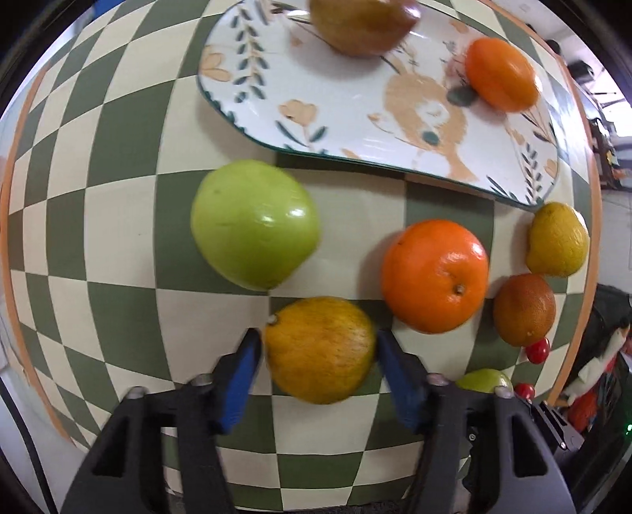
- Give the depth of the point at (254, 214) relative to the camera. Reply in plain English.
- Estimated at 8.5 cm.
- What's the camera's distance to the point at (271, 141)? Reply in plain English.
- Roughly 9.8 cm from the viewpoint.
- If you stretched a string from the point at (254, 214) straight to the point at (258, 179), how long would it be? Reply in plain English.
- Around 1.5 cm, point to point.
